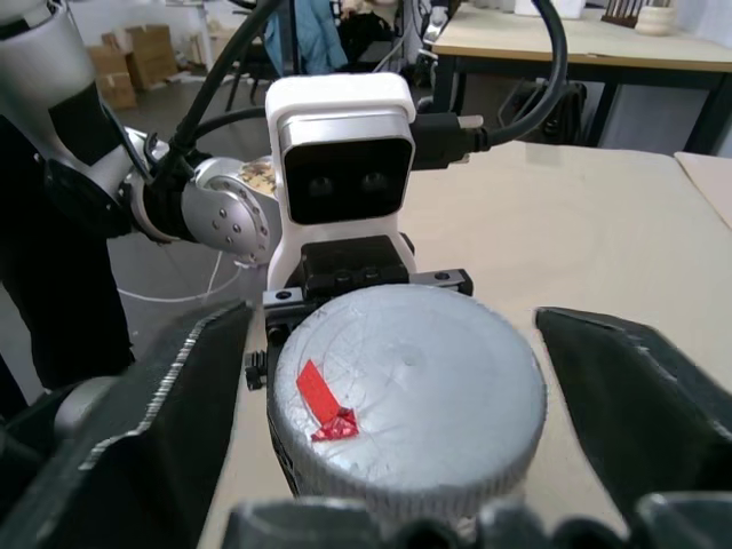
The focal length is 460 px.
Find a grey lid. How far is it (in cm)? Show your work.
Location: (440, 382)
Opposite edges: (280, 357), (536, 442)
Size in pixels = sqrt((536 - 280)^2 + (442 - 357)^2) = 270 px
Physical size: about 4.9 cm
Distance from the camera = focal length * physical size / size in pixels = 460 * 4.9 / 270 = 8.3 cm
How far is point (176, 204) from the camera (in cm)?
28.1
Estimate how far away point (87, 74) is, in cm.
27.0
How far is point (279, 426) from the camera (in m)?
0.08
